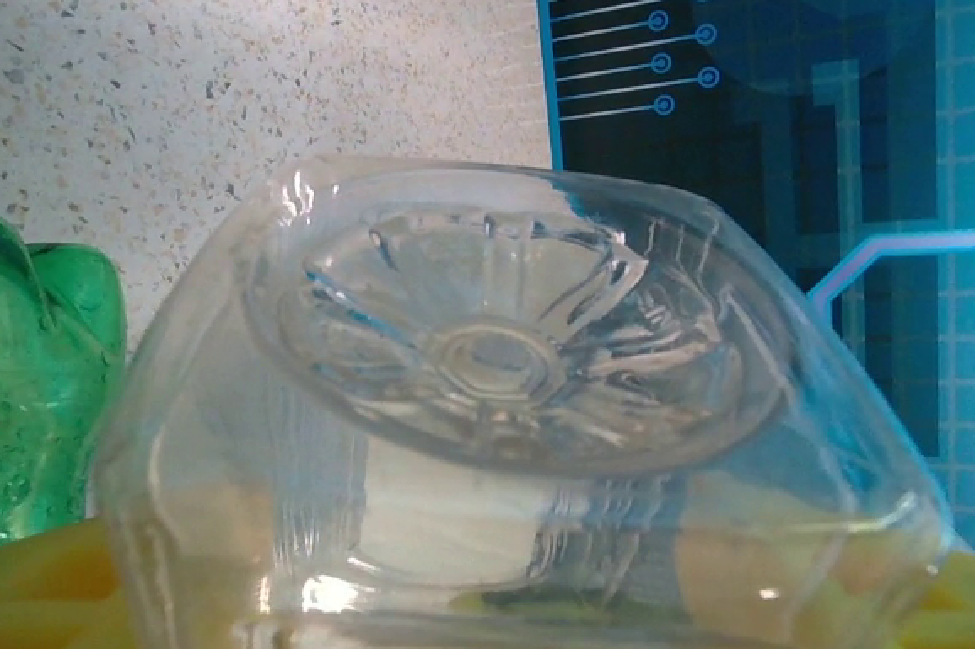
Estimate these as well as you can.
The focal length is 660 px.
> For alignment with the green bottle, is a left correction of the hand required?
yes
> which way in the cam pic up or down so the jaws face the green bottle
up
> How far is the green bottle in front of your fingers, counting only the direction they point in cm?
1.6
